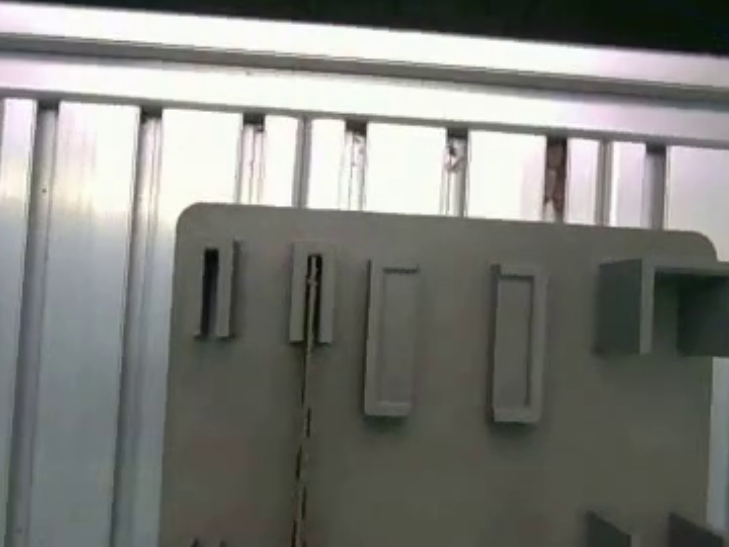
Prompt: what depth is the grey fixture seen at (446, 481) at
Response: ~0.303 m

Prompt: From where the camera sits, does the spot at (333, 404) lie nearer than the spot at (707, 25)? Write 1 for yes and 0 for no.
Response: 1

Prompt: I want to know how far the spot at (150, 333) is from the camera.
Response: ~0.304 m

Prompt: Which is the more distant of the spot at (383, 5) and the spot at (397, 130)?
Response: the spot at (383, 5)

